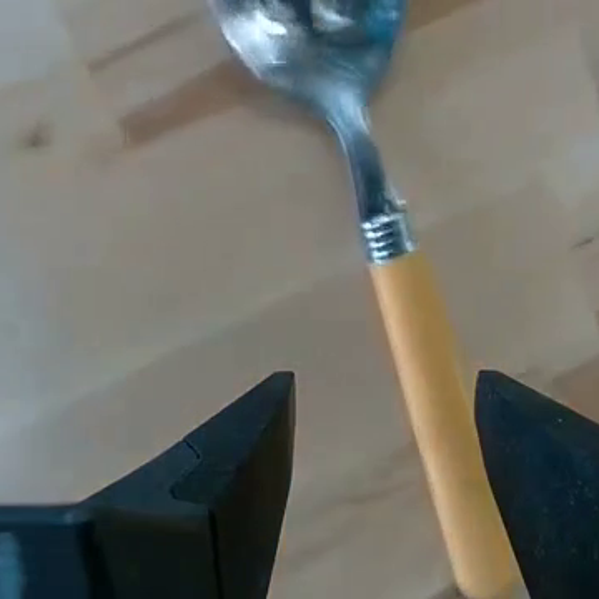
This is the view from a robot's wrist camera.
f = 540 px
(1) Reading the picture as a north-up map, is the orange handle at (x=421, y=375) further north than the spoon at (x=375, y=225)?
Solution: no
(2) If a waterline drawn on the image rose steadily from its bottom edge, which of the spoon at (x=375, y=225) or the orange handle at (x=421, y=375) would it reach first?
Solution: the orange handle
